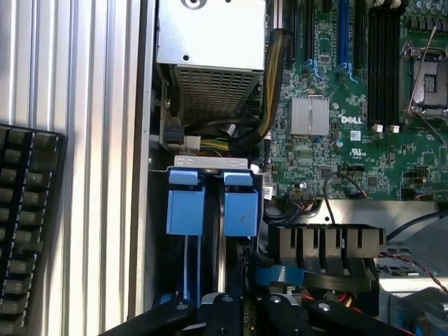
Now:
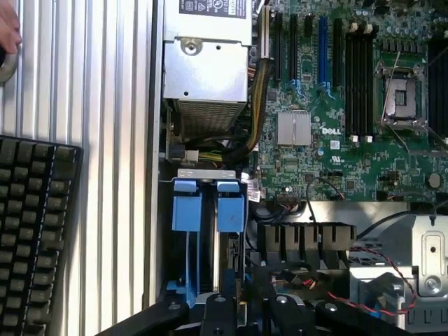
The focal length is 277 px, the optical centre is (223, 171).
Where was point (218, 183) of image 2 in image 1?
[226, 175]
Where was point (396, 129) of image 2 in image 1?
[426, 118]
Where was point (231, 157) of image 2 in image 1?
[239, 146]
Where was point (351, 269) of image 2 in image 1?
[381, 280]
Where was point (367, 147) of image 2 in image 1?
[391, 139]
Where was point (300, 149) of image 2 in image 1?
[316, 140]
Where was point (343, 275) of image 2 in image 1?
[371, 288]
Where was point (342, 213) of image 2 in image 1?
[362, 213]
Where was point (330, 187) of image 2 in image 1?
[350, 184]
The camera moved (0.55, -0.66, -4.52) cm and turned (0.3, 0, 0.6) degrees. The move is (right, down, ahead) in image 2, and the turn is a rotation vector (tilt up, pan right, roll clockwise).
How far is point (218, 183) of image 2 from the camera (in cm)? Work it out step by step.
Match in image 1: (226, 175)
Lens distortion: small
Corrected for the turn = (226, 175) rotated by (-0.3, 0, -0.6) degrees = (226, 176)
Parallax in x = 226 - 218 = 8 px, too small to triangulate
Depth ≈ 20.8 cm
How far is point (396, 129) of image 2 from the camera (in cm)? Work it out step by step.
Match in image 1: (426, 118)
Lens distortion: small
Corrected for the turn = (426, 118) rotated by (-0.3, 0, -0.6) degrees = (425, 117)
Parallax in x = 425 - 396 = 29 px
Pixels from centre = 425 - 223 = 202 px
Depth = (focal length × move right - pixels from centre × move ahead) / parallax = (277 × 0.55 - 202 × (-4.52)) / 29 = (152.35 - (-913.04)) / 29 = 1065.39 / 29 = 36.7 cm
